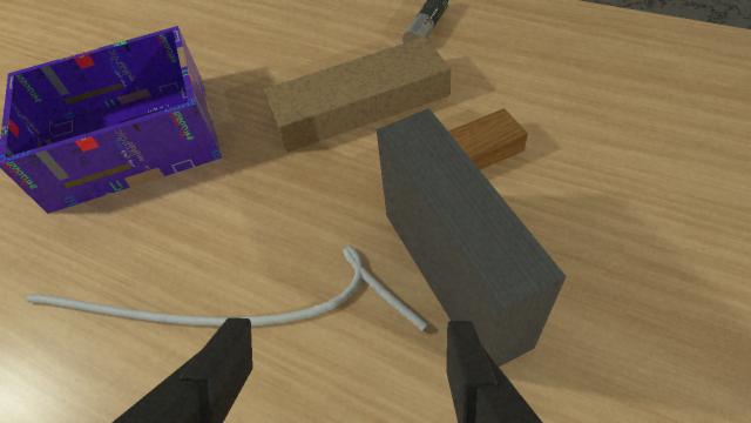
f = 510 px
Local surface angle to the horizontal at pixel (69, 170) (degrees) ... 90 deg
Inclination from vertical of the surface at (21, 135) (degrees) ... 0 deg
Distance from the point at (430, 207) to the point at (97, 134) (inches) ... 10 in
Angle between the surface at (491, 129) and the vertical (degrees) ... 90 deg
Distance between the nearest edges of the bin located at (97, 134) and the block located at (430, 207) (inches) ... 6 in
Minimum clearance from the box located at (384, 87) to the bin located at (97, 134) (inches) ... 2 in
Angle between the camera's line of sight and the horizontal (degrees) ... 54 deg
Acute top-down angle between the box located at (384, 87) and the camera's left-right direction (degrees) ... 22 deg
